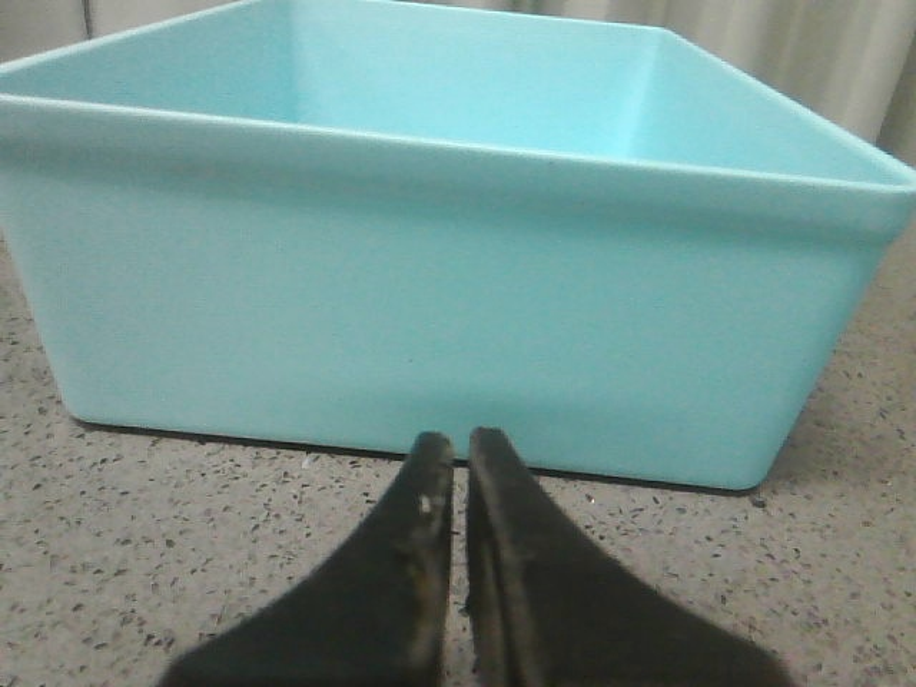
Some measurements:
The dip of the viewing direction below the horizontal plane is 32 degrees.
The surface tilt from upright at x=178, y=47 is 5 degrees.
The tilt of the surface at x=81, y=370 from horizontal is 83 degrees.
